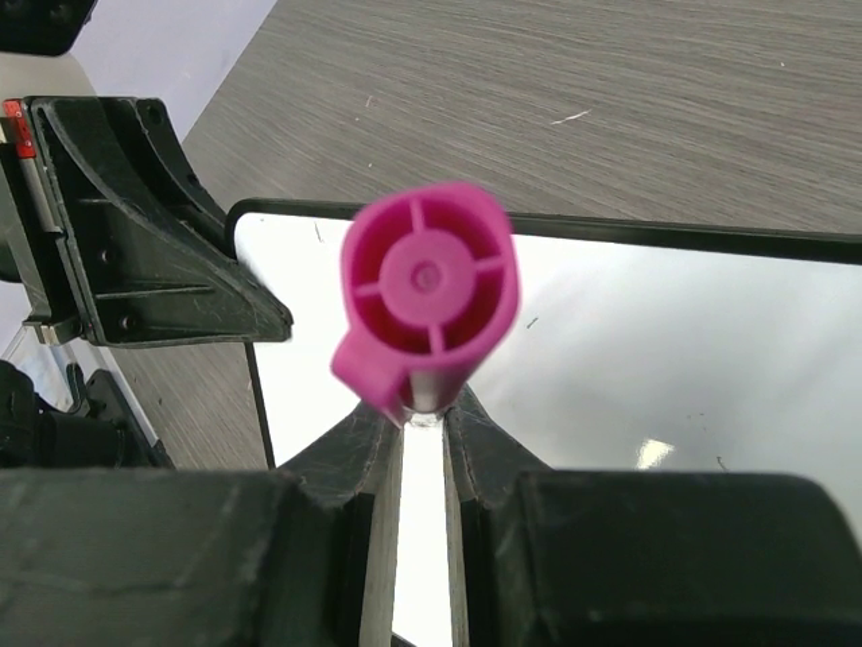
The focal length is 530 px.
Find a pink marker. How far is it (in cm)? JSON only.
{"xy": [428, 268], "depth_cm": 6.3}
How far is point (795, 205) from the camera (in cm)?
25.2
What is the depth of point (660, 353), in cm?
14.1
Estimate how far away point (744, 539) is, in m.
0.032
